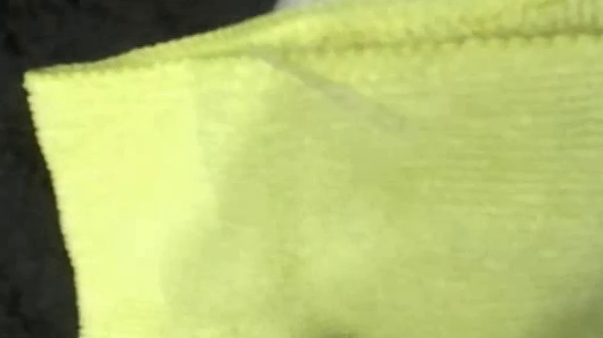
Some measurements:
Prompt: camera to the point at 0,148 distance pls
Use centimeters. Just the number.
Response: 18.7

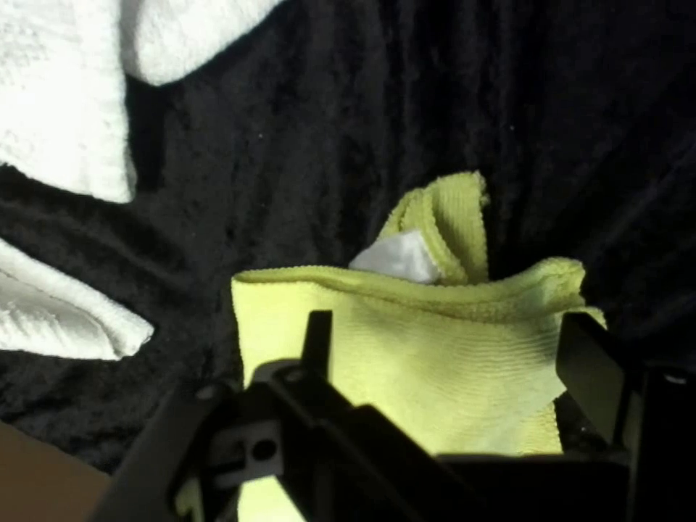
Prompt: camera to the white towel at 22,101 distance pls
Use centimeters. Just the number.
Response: 18.7

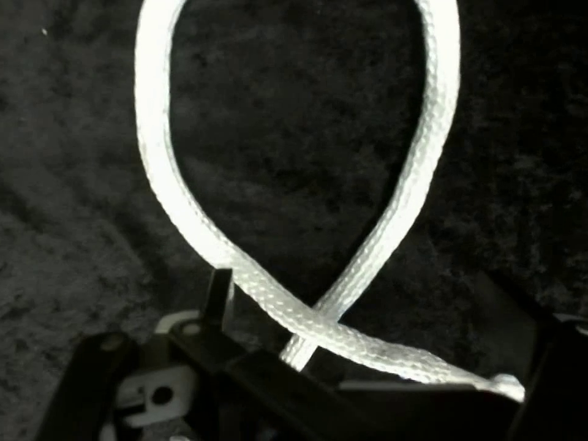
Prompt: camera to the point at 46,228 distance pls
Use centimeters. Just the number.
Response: 20.3

